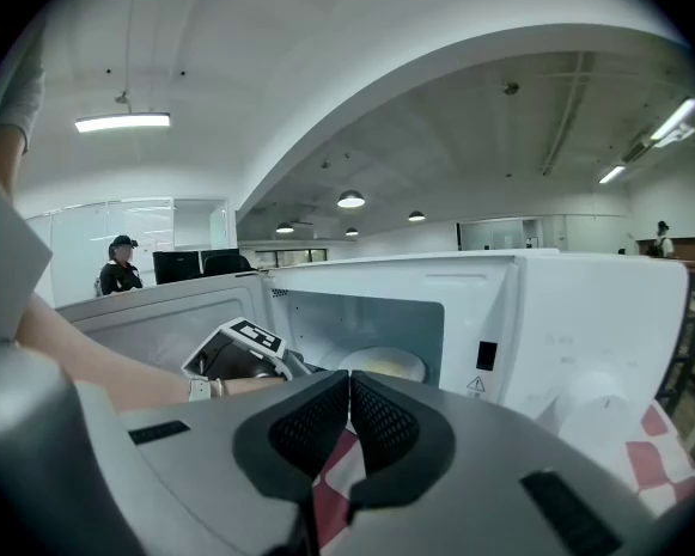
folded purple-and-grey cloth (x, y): not found
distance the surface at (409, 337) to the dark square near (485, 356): 33cm
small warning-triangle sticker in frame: yes
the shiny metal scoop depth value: not visible
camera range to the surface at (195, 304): 22cm
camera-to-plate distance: 31cm
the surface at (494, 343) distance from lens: 10cm
